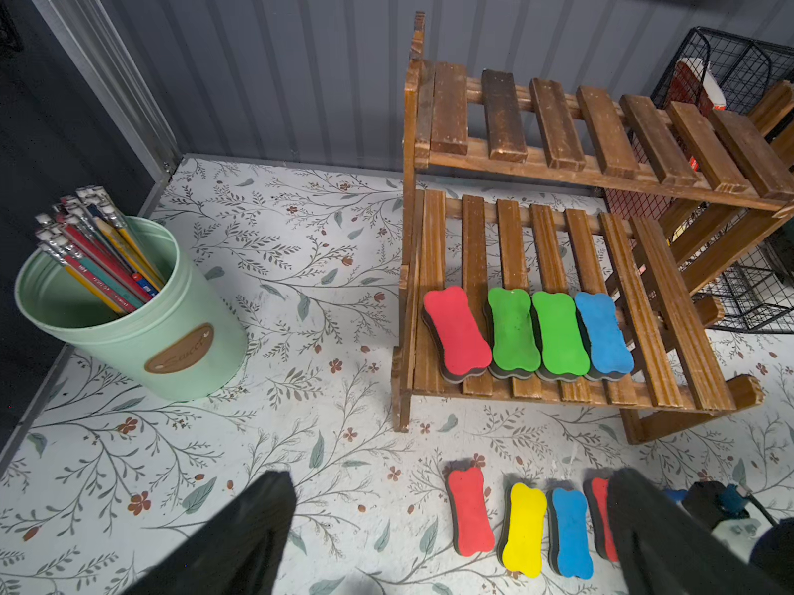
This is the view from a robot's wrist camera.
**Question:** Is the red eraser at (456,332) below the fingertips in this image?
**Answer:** no

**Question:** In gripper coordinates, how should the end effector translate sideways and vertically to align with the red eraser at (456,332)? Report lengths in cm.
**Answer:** 0.9 right / 5.3 down

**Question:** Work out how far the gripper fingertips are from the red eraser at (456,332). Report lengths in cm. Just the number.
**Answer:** 16.7

